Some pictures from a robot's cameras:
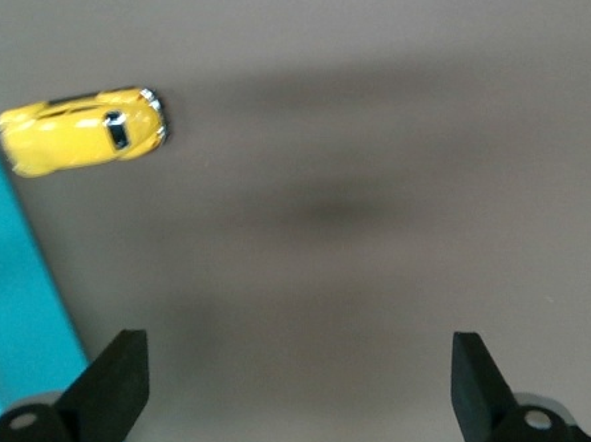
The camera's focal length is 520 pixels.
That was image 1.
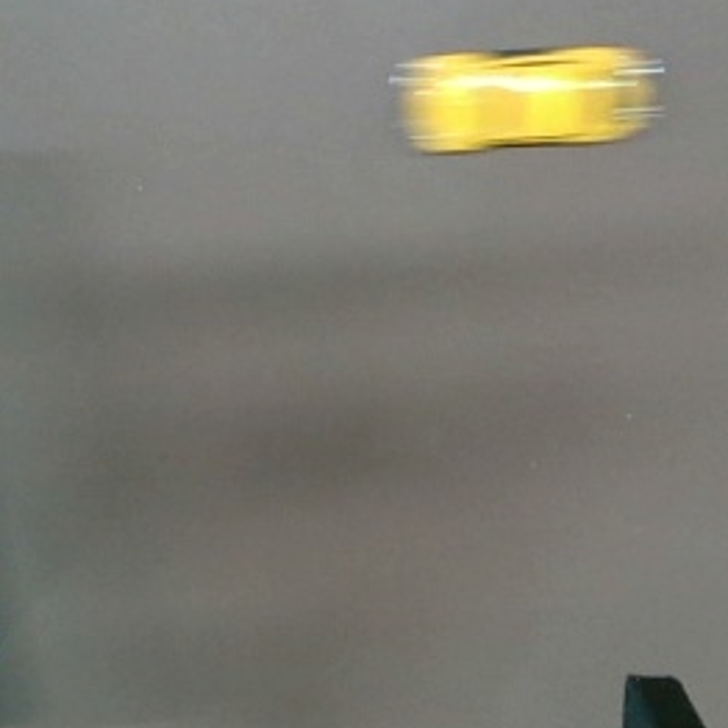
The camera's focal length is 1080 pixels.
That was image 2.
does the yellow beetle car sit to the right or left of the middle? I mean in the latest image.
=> Right
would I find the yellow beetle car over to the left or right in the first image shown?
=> Left
